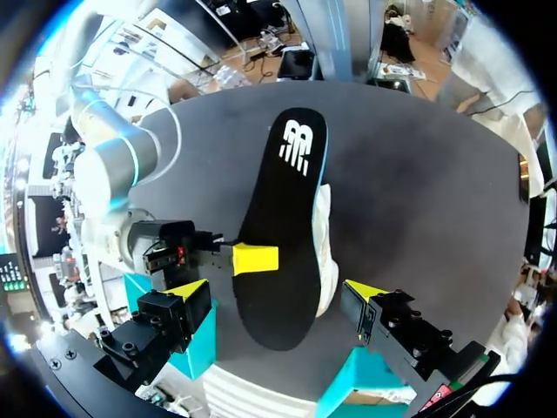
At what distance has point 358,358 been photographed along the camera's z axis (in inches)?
11.90

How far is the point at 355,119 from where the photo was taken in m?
0.349

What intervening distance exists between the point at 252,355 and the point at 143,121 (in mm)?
1099

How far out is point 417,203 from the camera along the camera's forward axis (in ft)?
1.010

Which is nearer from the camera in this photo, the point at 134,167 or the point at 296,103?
the point at 134,167

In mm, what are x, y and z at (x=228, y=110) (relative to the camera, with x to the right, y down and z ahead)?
(-141, -301, 465)

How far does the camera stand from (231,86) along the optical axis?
3.992ft

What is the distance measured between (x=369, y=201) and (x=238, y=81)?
144.8cm

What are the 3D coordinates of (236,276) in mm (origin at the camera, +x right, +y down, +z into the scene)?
(-41, 63, 174)

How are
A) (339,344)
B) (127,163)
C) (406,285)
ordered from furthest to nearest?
(339,344) → (406,285) → (127,163)

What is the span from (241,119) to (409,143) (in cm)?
42.6

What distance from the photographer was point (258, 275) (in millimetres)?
168

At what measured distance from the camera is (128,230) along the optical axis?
0.183 meters

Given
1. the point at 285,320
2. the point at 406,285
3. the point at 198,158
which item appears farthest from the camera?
the point at 198,158

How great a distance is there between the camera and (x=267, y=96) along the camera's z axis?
422mm

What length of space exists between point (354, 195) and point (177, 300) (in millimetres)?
363

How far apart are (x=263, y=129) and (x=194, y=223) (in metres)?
0.326

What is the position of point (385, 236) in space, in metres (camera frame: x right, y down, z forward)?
(0.225, 0.048, 0.335)

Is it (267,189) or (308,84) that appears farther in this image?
(308,84)

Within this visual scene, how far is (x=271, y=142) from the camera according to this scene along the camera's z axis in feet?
0.570

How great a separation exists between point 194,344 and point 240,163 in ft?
1.695

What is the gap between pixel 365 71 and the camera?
571 millimetres

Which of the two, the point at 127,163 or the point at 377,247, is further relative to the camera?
the point at 377,247
